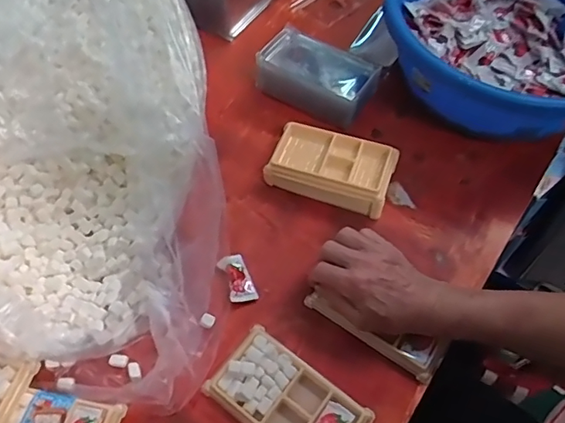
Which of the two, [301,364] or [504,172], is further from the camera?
[504,172]

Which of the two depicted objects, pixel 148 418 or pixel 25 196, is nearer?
pixel 148 418

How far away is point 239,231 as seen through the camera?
0.580 meters

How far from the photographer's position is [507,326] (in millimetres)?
473

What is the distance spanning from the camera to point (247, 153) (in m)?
0.646

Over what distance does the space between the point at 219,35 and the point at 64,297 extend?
0.451 metres

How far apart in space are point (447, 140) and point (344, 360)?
1.044 ft

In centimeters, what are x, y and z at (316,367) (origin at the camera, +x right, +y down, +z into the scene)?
(3.3, 15.0, 49.7)

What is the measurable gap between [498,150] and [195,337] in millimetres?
433

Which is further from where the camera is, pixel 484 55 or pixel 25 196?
pixel 484 55

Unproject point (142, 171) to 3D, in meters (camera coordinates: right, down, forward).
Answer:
(-0.151, -0.043, 0.560)

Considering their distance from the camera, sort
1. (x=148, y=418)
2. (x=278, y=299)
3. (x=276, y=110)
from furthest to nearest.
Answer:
1. (x=276, y=110)
2. (x=278, y=299)
3. (x=148, y=418)

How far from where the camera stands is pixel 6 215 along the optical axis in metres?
0.541

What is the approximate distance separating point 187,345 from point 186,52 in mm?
314

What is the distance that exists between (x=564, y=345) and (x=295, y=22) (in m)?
0.577

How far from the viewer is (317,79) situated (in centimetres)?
73.7

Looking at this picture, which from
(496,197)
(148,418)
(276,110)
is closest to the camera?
(148,418)

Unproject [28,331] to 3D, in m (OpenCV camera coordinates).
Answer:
(-0.227, 0.107, 0.462)

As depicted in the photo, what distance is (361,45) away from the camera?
2.276 feet

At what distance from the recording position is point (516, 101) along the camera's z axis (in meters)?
0.548

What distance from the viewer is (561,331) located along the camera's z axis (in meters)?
0.462

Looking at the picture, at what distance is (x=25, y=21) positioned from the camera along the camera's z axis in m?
0.537

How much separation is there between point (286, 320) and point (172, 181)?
0.186 meters
